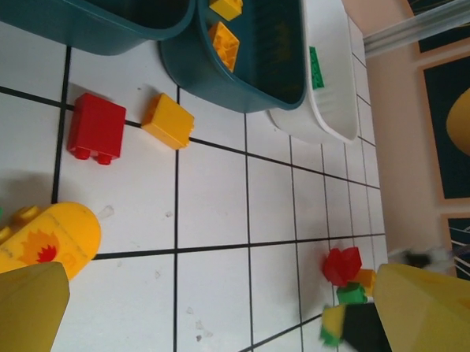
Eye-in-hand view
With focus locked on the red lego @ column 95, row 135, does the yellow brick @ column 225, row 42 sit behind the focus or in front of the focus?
behind the focus
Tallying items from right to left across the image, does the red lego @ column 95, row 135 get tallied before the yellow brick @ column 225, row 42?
no
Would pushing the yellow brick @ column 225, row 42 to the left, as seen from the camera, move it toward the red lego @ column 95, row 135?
yes
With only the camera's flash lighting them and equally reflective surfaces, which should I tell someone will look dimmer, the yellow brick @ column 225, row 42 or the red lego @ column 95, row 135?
the yellow brick
